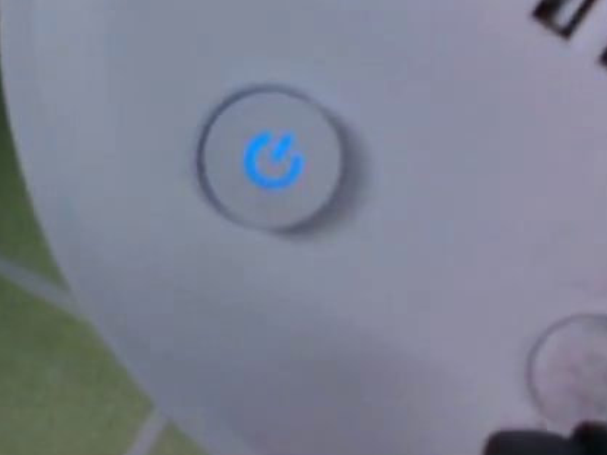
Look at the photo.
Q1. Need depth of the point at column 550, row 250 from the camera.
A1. around 5.9 inches

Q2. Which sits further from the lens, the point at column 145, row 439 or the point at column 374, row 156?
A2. the point at column 145, row 439

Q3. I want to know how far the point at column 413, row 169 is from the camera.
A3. around 5.8 inches

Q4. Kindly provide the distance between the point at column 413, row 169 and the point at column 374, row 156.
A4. around 0.2 inches

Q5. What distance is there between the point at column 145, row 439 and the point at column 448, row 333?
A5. around 2.1 inches

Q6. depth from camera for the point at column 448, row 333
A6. around 6.0 inches

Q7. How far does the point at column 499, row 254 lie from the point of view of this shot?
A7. around 5.9 inches

